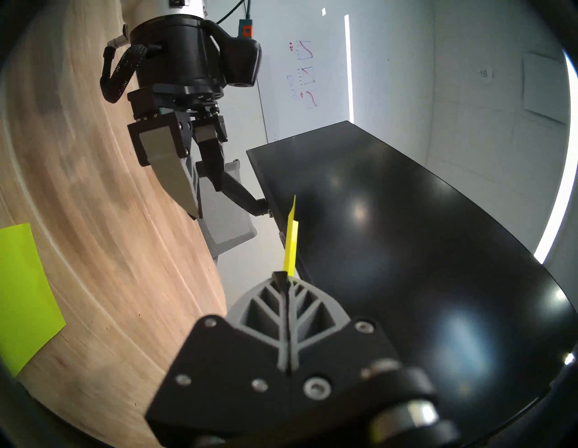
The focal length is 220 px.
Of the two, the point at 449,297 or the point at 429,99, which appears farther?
the point at 429,99

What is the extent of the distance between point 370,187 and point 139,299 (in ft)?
1.49

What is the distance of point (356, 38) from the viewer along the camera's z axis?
1670 mm

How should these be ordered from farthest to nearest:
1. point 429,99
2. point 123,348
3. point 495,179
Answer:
point 429,99
point 495,179
point 123,348

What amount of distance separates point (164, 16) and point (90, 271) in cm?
22.9

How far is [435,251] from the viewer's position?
32.4 cm

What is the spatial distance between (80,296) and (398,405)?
0.23 meters

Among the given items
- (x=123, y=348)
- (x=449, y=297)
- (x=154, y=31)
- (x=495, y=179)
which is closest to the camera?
(x=154, y=31)

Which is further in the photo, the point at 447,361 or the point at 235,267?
the point at 235,267

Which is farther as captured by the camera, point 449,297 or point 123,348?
point 449,297

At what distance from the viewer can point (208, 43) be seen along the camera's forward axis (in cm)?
16.9

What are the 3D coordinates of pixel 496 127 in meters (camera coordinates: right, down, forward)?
(1.842, -0.805, 1.546)

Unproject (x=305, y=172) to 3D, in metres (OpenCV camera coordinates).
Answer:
(0.049, -0.117, 0.544)

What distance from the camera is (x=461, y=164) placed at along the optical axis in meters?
2.06

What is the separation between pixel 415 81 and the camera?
6.574 ft

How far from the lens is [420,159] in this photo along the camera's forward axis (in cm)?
249.9

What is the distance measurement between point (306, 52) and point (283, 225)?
1.83 m

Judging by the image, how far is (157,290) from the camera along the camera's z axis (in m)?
0.31

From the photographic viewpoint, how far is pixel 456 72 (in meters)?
1.74

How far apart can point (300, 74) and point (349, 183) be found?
166.2 centimetres

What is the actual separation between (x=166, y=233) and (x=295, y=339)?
15.95 inches

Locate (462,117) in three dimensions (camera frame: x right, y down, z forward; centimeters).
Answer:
(174.8, -100.8, 187.1)

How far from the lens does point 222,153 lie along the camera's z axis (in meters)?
0.27
